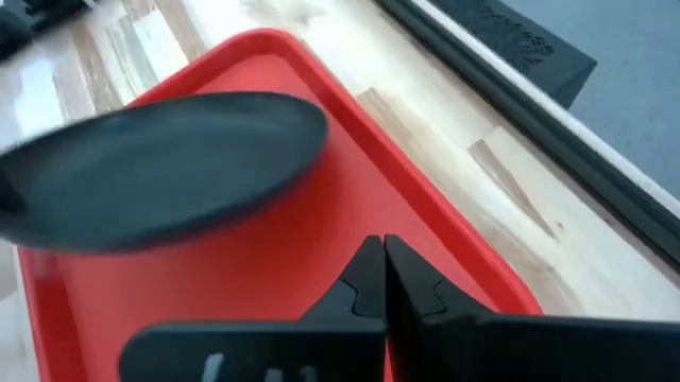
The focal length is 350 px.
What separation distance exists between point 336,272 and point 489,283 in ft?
0.391

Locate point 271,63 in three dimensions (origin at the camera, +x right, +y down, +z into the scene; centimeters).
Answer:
(-8.2, -15.2, 40.2)

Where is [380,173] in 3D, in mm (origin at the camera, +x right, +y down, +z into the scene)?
(37, -18, 319)

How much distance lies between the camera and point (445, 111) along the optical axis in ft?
1.101

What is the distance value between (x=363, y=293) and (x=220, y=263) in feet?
0.900

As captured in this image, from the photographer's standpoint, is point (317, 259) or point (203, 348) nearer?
point (203, 348)

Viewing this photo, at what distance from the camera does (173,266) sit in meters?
0.321

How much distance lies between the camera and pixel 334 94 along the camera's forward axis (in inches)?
13.65

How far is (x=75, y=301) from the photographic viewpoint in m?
0.327

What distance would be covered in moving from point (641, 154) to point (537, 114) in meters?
1.042

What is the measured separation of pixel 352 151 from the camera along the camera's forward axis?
0.334 metres

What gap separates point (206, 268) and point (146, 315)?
6.7 centimetres

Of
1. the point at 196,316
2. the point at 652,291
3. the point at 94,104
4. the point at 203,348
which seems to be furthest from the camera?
the point at 94,104

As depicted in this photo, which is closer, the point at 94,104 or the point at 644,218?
the point at 644,218

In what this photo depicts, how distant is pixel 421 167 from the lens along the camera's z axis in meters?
0.317

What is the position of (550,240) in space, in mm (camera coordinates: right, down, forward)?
(166, 37, 270)

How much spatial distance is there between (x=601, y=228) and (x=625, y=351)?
291 mm

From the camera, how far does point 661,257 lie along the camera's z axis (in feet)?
0.822

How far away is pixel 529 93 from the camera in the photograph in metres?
0.315

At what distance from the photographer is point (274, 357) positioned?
3.6cm

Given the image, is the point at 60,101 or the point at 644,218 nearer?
the point at 644,218

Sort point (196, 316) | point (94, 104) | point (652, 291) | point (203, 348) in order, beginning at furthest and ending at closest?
point (94, 104)
point (196, 316)
point (652, 291)
point (203, 348)

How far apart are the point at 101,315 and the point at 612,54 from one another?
62.35 inches
